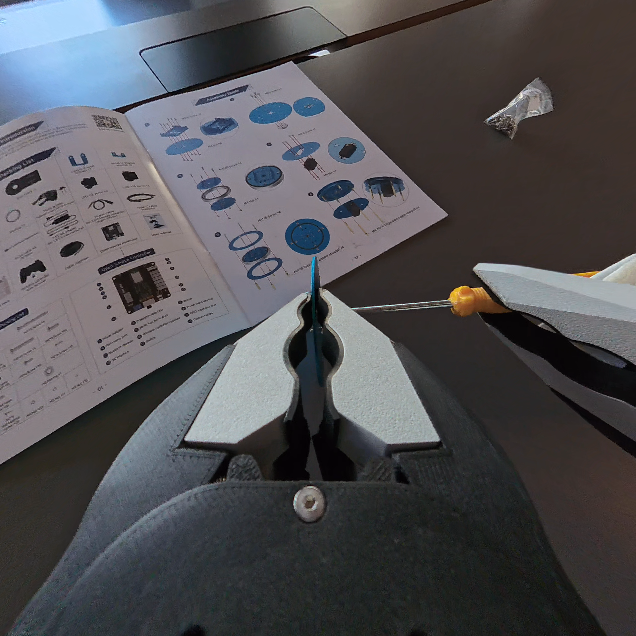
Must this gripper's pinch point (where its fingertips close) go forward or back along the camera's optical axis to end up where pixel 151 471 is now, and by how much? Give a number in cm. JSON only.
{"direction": "back", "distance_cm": 9.4}

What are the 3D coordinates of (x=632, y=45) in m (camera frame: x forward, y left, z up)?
(0.394, -0.465, 0.403)

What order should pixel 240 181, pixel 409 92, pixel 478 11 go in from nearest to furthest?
pixel 240 181 → pixel 409 92 → pixel 478 11

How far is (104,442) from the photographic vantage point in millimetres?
169

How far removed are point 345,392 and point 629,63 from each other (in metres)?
0.644

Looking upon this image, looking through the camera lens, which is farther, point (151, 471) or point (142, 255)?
point (142, 255)

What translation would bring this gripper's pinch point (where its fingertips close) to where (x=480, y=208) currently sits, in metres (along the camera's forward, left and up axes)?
(0.111, -0.161, 0.094)

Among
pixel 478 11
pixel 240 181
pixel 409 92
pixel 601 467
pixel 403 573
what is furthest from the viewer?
pixel 478 11

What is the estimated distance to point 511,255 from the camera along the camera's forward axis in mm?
244

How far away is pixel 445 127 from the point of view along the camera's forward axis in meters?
0.306

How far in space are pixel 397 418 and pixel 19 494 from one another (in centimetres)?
22.8

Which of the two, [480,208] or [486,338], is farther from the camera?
[480,208]

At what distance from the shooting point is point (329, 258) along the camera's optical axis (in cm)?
23.2

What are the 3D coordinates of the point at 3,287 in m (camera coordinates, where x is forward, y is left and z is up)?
(0.196, 0.232, 0.023)

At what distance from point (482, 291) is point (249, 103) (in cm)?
32.4

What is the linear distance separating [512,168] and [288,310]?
0.321 m

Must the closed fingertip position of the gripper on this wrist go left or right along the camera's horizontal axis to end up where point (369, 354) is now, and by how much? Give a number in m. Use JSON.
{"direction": "right", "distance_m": 0.018}

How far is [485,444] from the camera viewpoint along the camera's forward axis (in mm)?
64

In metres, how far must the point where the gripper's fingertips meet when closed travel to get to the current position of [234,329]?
0.080

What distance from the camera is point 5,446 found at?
163 millimetres

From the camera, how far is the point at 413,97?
1.061ft

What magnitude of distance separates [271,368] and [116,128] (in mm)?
328

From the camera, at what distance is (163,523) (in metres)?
0.048

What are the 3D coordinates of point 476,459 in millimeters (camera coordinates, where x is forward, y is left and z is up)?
(61, -36, -32)

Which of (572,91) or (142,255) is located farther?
(572,91)

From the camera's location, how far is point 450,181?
27.5cm

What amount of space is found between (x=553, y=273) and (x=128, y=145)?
1.156 feet
